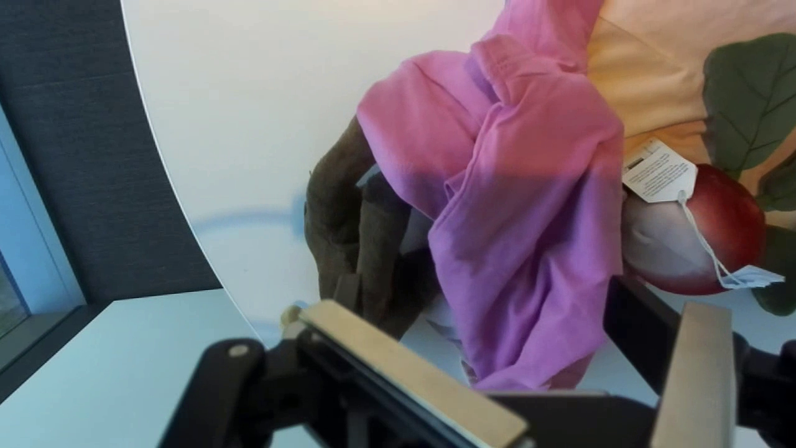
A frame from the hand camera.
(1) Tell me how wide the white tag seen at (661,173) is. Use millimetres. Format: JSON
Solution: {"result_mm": 43}
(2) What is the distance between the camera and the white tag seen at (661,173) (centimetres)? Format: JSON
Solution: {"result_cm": 26.7}
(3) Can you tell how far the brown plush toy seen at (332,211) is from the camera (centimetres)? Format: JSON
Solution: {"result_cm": 27.0}
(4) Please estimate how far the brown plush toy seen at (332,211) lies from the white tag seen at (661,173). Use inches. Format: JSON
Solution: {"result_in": 7.7}
